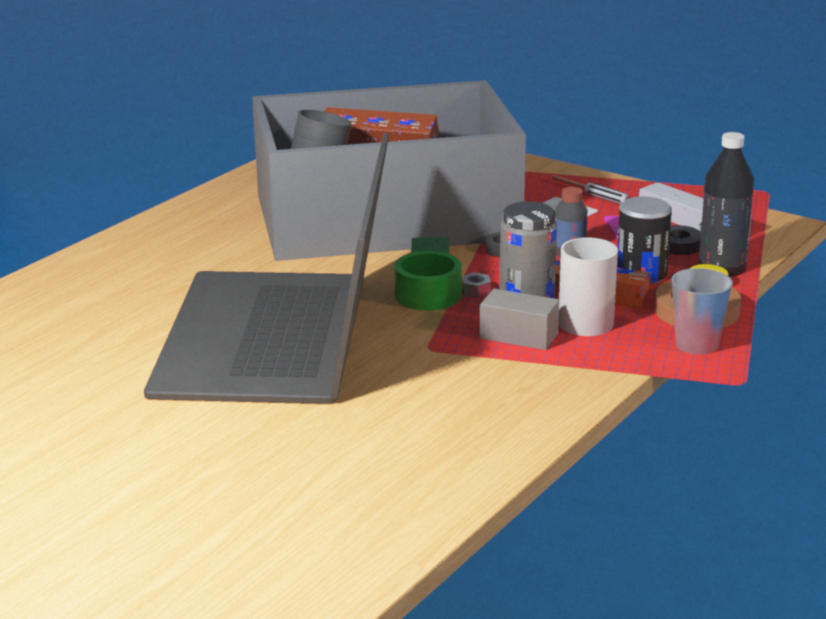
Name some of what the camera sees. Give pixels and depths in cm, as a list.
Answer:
- mug (587, 286): 205.9 cm

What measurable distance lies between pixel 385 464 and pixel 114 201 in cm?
304.0

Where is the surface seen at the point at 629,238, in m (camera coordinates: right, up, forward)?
(0.306, 0.101, 2.204)

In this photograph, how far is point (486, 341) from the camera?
6.828ft

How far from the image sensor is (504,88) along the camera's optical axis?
5596 millimetres

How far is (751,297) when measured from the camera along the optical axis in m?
2.191

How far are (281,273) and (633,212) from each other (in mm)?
511

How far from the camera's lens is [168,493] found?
1759mm

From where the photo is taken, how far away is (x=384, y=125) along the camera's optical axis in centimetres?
240.7

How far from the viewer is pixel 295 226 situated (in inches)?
90.48

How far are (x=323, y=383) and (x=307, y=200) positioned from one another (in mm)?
413

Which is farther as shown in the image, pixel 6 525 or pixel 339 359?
pixel 339 359

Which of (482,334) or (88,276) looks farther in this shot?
(88,276)

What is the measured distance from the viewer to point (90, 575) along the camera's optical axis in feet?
5.325

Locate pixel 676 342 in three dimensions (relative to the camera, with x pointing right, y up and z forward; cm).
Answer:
(34.8, -4.3, 206.1)

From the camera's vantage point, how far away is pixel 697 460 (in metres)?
3.351

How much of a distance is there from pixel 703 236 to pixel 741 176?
108mm

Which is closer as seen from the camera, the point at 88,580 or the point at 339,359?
the point at 88,580
